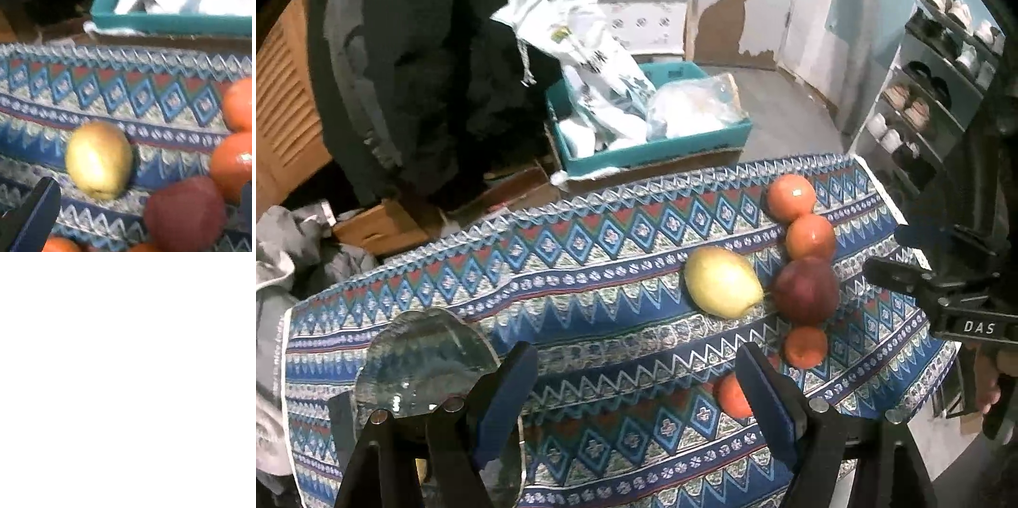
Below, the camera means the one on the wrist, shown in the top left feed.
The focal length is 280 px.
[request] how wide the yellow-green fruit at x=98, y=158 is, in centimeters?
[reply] 6.5
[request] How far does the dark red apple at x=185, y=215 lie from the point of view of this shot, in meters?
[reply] 0.206
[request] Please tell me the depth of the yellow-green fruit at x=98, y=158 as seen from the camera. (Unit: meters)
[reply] 0.240
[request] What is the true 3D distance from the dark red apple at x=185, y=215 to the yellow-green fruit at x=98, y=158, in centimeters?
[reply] 8.8
